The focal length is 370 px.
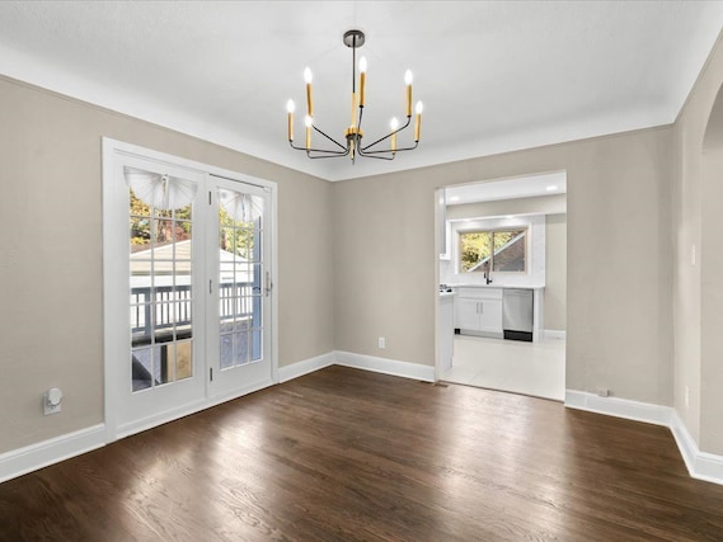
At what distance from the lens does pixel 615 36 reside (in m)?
2.17

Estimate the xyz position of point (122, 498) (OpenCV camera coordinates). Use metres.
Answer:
(-1.34, 1.27, 2.03)

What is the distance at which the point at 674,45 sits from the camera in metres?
2.24

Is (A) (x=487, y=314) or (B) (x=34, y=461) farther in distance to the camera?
(A) (x=487, y=314)

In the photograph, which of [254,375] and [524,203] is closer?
[254,375]

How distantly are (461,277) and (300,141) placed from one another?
15.6 ft

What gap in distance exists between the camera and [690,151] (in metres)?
2.55

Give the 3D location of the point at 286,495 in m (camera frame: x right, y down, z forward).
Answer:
(-0.43, 1.27, 2.07)

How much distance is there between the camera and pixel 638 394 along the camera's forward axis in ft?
10.5

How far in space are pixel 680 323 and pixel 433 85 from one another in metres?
2.56

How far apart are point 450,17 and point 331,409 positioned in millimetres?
3058

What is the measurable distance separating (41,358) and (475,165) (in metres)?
4.05

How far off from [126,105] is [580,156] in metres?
3.86

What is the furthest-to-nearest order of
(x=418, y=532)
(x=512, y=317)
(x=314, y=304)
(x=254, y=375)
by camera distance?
(x=512, y=317) → (x=314, y=304) → (x=254, y=375) → (x=418, y=532)

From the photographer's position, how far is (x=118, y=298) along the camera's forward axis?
2.77m

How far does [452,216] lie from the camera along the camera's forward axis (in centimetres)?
746

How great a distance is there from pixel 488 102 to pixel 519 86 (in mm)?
287

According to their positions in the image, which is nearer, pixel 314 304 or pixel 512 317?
pixel 314 304

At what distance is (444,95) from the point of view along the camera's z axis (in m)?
2.92

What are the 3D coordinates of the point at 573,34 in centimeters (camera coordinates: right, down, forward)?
(121, -136, 216)

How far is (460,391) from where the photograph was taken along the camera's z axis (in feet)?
12.7

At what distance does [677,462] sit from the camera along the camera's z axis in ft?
8.14

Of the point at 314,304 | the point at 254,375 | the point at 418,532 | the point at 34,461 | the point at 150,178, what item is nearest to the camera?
the point at 418,532
